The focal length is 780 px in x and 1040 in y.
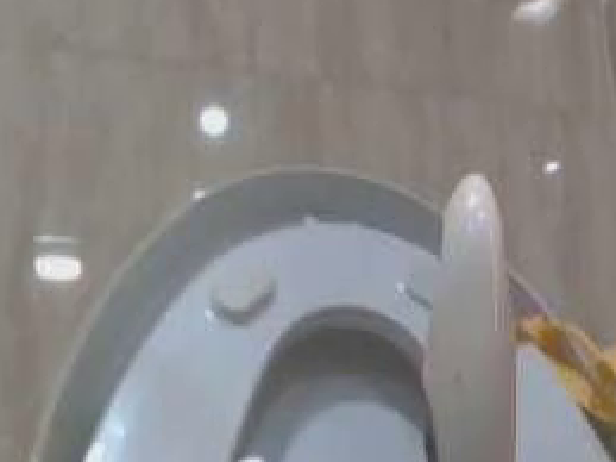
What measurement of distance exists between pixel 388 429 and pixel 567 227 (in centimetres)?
48.4

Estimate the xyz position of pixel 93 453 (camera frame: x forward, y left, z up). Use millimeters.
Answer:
(437, 114, -91)

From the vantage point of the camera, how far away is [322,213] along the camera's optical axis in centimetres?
59.8

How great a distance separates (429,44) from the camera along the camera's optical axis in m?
0.972

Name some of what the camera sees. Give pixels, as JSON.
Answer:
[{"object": "thin white toilet brush", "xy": [474, 413]}]

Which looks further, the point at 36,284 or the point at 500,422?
the point at 36,284

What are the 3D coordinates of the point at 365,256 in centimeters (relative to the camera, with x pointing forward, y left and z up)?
(55.0, -4.0, -1.4)

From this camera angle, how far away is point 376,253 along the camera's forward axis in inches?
21.72

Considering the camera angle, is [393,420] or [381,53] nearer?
[393,420]

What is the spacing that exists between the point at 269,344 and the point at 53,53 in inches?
18.43

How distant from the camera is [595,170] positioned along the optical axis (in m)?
0.959

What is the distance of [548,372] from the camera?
502mm

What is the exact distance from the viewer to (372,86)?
931 millimetres

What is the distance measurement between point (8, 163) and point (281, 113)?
27.4 centimetres

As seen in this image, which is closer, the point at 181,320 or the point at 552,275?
the point at 181,320

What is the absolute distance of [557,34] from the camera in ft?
3.381

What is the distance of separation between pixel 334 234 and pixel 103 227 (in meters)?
0.325

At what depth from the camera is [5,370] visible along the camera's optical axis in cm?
73.5
